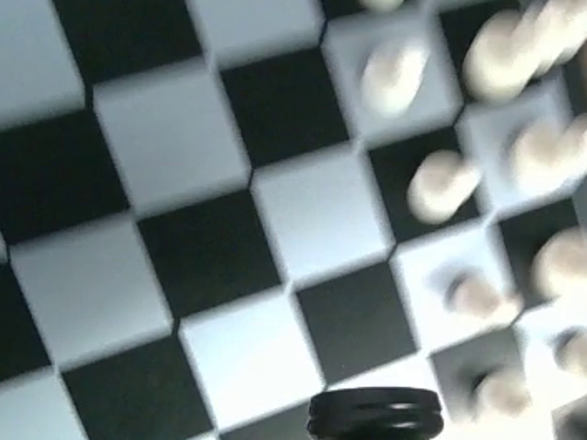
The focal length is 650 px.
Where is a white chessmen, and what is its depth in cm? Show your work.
Pixel: (446, 178)
Endpoints: (414, 215), (464, 159)
Size in pixels = √((464 − 414)² + (215 − 159)²) = 75 px
Actual size ≈ 2.2 cm
Distance = focal length × actual size ÷ size in pixels = 650 × 2.2 ÷ 75 = 19.1 cm
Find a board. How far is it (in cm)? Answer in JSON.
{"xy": [128, 229], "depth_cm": 17.1}
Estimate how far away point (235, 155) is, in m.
0.176
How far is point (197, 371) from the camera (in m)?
0.179
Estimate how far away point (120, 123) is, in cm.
16.8
